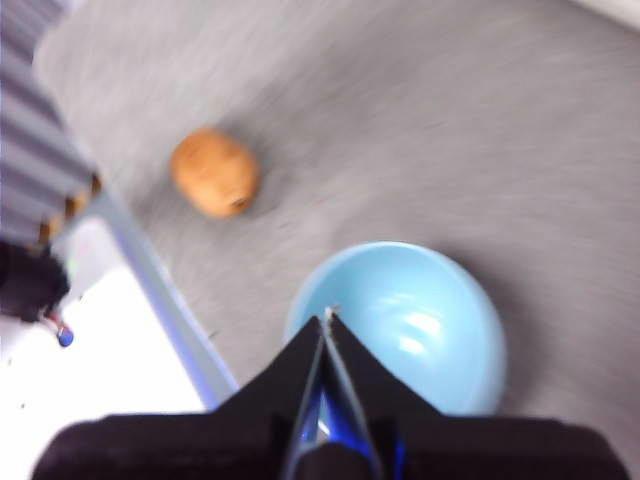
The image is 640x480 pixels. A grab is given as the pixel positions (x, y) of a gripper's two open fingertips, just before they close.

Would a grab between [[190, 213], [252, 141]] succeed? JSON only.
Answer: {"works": true}

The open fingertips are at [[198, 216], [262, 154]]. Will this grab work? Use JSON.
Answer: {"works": true}

